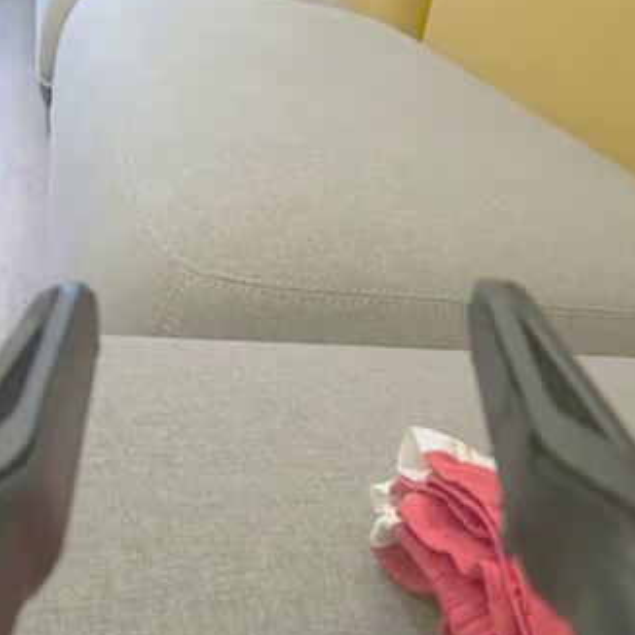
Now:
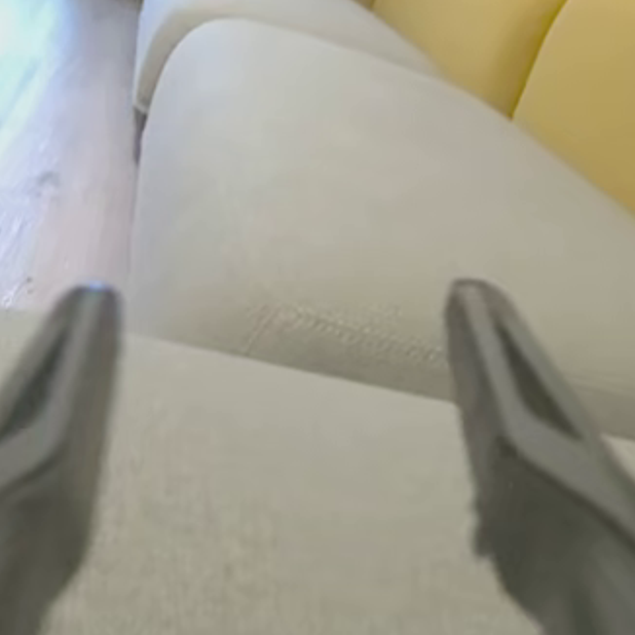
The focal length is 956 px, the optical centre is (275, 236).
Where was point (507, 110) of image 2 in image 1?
[415, 32]
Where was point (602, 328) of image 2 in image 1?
[521, 241]
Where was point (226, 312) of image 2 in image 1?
[132, 287]
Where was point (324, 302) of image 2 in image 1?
[230, 261]
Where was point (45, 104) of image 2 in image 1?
out of view
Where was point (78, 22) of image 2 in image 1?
out of view
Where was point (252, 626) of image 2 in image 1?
out of view
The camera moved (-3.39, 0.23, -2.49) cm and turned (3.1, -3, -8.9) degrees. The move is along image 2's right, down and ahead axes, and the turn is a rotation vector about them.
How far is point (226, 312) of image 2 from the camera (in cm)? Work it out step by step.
Match in image 1: (132, 287)
Lens distortion: small
Without the rotation = (132, 287) rotated by (-3.1, 3, 8.9) degrees = (172, 320)
Parallax in x = 172 − 226 = -54 px
Pixels from centre = 172 − 275 = -103 px
Depth = (focal length × move right − pixels from centre × move ahead) / parallax = (956 × (-3.39) − (-103) × (-2.49)) / (-54) = (-3240.84 − 256.47) / (-54) = -3497.31 / (-54) = 64.8 cm
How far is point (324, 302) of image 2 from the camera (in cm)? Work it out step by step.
Match in image 1: (230, 261)
Lens distortion: small
Without the rotation = (230, 261) rotated by (-3.1, 3, 8.9) degrees = (273, 309)
Parallax in x = 273 − 324 = -51 px
Pixels from centre = 273 − 275 = -2 px
Depth = (focal length × move right − pixels from centre × move ahead) / parallax = (956 × (-3.39) − (-2) × (-2.49)) / (-51) = (-3240.84 − 4.98) / (-51) = -3245.82 / (-51) = 63.6 cm
